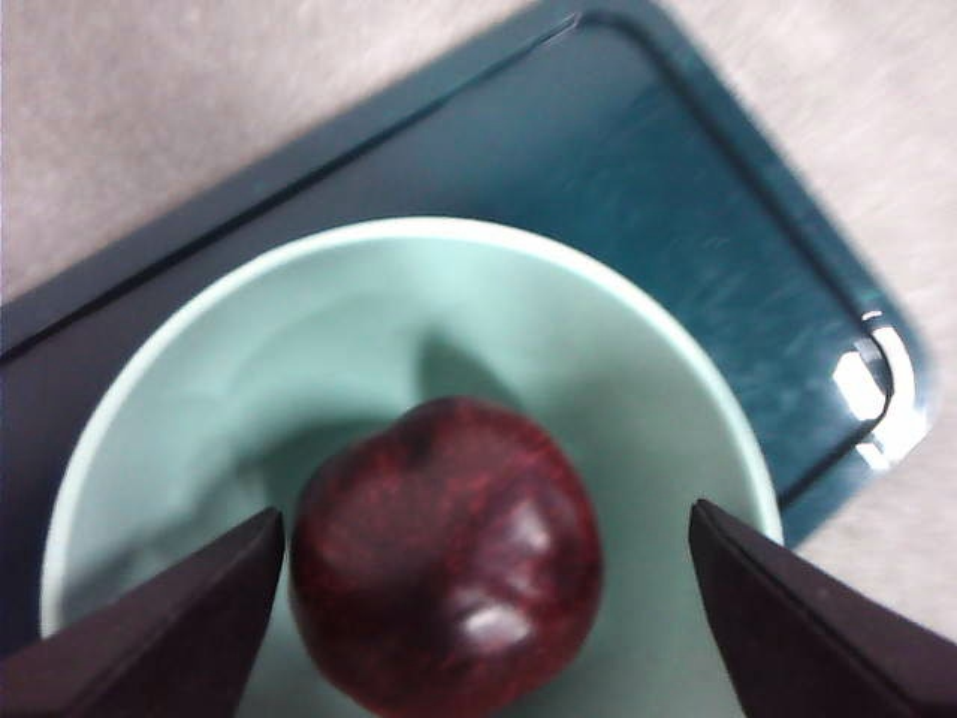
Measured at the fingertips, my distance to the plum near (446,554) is 0.6 inches.
